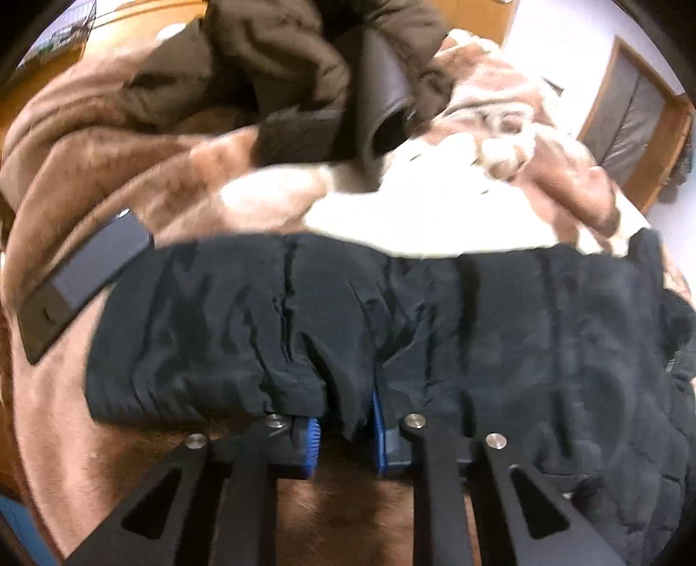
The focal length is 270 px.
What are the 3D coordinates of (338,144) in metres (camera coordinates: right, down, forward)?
(-0.005, -0.155, 0.238)

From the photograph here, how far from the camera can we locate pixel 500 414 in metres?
0.103

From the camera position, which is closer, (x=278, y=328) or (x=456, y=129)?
(x=278, y=328)

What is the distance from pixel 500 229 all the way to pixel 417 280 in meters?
0.168

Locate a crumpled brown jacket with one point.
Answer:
(305,65)

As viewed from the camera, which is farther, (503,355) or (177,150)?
(177,150)

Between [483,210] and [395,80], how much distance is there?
0.544 ft

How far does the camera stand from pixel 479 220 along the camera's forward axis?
0.773 ft

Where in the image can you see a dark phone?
(83, 283)

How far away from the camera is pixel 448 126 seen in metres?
0.339

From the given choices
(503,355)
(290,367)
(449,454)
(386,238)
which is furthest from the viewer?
(386,238)

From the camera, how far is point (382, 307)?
12.4 centimetres

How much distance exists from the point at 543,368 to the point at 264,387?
0.134m

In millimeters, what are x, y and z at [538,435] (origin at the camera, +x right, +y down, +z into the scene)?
(98, 68, 94)

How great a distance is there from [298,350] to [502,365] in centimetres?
9.9

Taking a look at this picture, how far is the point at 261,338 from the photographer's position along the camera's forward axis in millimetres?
100

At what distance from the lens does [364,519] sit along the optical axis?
0.316 ft

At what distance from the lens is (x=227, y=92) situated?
241mm

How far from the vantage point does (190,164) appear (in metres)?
0.214

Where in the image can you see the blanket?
(109, 144)
